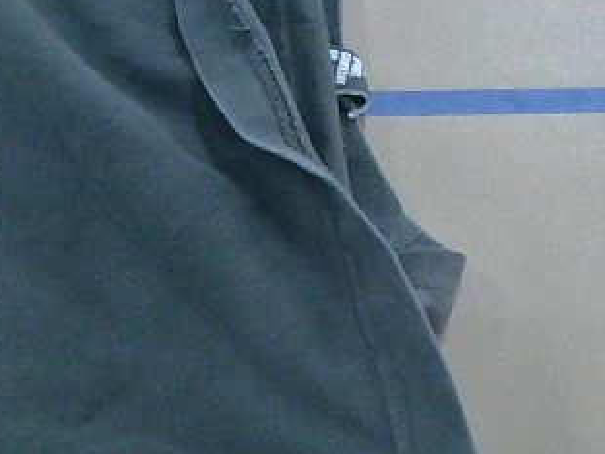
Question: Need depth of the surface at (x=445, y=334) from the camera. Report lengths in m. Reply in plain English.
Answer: From the viewpoint of this photo, the surface at (x=445, y=334) is 0.283 m away.

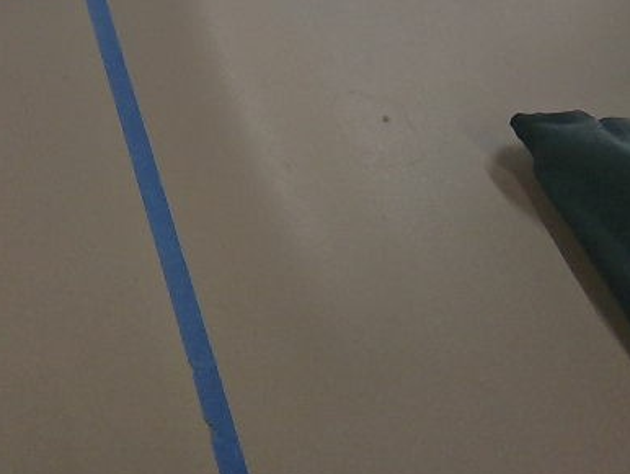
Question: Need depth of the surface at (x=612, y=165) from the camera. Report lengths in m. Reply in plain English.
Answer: From the viewpoint of this photo, the surface at (x=612, y=165) is 0.354 m away.

